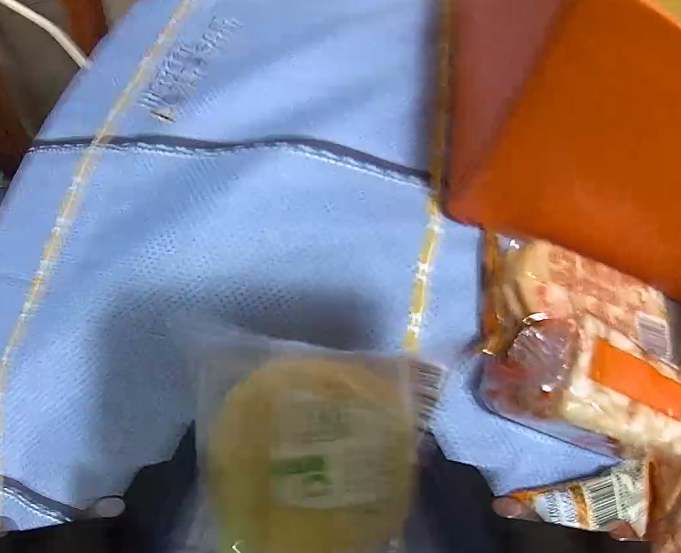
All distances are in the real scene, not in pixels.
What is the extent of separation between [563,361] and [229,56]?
8.06 inches

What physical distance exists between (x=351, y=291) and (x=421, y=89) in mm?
115

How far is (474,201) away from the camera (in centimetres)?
14.9

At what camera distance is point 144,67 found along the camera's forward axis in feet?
0.602

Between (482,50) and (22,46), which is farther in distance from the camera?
(22,46)

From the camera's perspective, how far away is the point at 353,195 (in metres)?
0.163

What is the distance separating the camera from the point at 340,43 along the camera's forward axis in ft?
0.643

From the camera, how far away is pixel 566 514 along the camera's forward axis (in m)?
0.119

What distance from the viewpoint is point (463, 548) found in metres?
0.065

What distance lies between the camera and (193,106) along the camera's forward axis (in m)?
0.174

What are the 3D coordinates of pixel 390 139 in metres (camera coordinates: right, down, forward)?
(0.023, -0.062, 0.174)

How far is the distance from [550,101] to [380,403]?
9.3 cm

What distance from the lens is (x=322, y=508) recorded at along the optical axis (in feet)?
0.275

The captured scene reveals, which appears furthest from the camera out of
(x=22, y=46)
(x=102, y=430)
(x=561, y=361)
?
(x=22, y=46)

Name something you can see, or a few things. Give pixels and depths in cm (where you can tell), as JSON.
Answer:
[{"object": "clear-wrapped round yellow pastry", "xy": [309, 462]}, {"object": "blue quilted cloth", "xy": [194, 213], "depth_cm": 15.4}]

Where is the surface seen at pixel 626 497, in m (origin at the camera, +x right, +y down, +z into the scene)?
(0.122, 0.085, 0.118)

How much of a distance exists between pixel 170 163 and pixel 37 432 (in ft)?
0.418
